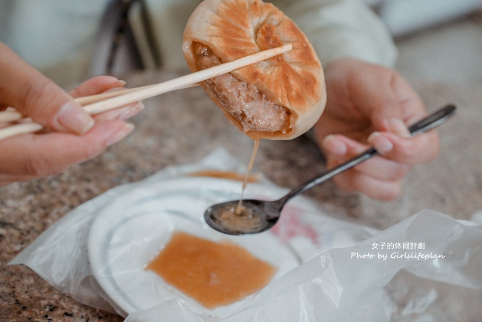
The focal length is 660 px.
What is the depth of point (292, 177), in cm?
46.6
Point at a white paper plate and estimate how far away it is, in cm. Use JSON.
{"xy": [156, 227], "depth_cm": 38.0}
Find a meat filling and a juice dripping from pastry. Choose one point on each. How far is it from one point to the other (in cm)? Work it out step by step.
Meat filling: pixel (243, 98), depth ≈ 32.4 cm
Juice dripping from pastry: pixel (247, 176), depth ≈ 37.0 cm
Difference across the image ≈ 3.9 cm
Depth difference = 37.0 − 32.4 = 4.6 cm
Total distance = √(difference across the image² + depth difference²) = √(3.9² + 4.6²) = 6.0 cm
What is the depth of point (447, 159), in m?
0.520
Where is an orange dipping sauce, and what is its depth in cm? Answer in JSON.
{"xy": [211, 269], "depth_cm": 35.9}
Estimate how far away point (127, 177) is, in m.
0.428
